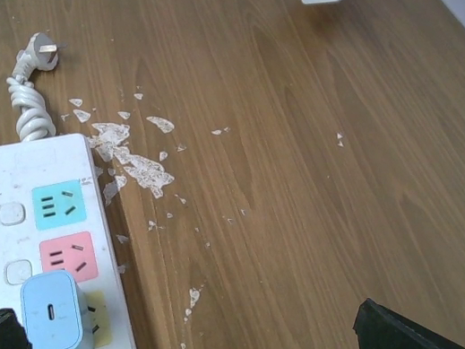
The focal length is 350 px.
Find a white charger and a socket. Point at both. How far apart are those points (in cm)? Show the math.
White charger: pixel (55, 313), depth ≈ 17.5 cm
Socket: pixel (69, 252), depth ≈ 23.2 cm
Difference in the image plane ≈ 2.6 cm
Depth difference = 23.2 - 17.5 = 5.7 cm
Total distance = √(difference in the image plane² + depth difference²) = √(2.6² + 5.7²) = 6.3 cm
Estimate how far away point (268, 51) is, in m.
0.391
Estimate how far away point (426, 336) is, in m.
0.072
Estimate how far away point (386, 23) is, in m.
0.441
